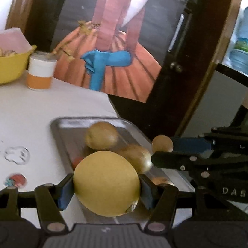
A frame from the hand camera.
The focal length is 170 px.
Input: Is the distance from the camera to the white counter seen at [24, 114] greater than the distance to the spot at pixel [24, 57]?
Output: no
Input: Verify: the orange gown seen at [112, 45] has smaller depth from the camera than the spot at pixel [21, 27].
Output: no
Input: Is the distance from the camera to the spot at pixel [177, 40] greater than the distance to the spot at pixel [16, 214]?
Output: yes
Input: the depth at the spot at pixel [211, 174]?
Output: approximately 11.6 cm
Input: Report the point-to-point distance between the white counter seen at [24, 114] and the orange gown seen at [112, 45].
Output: approximately 60.9 cm
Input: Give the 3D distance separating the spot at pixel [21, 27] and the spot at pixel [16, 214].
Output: approximately 60.8 cm
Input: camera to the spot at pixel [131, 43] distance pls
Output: approximately 80.2 cm
